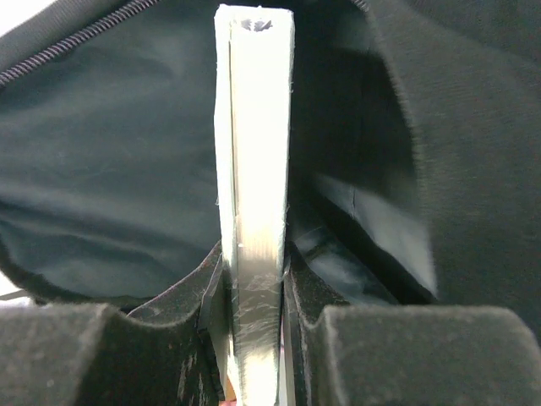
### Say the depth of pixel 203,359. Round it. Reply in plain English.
Maybe 9 centimeters.

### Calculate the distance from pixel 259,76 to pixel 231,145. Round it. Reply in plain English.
I get 2 centimeters.

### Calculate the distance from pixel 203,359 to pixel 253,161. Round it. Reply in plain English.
I get 6 centimeters.

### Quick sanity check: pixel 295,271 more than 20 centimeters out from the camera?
No

